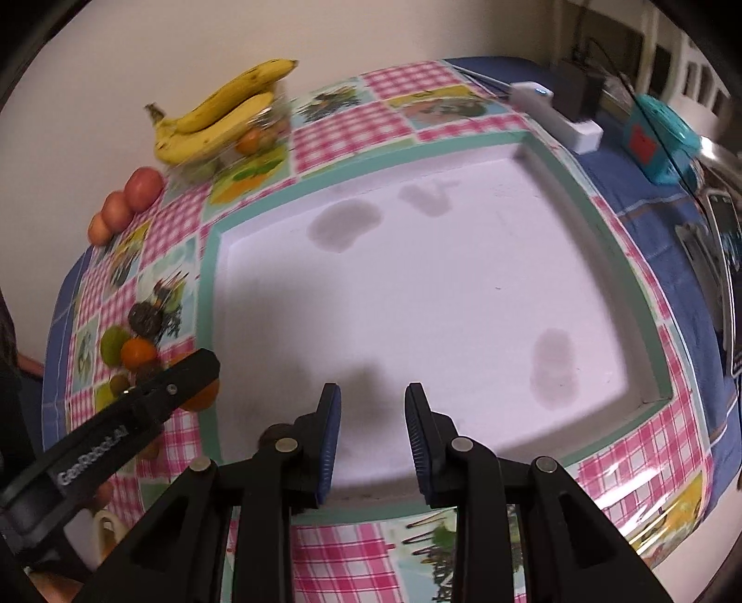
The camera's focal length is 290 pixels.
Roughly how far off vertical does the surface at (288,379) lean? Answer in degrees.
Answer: 88
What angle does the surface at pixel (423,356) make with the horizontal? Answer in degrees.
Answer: 0
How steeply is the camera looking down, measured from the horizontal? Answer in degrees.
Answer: 64
